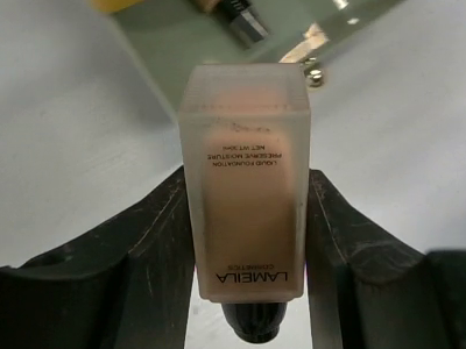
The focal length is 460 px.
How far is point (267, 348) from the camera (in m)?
0.347
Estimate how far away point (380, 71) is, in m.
0.418
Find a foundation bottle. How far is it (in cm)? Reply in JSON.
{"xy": [246, 123], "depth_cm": 10.8}
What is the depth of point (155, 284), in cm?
8.9
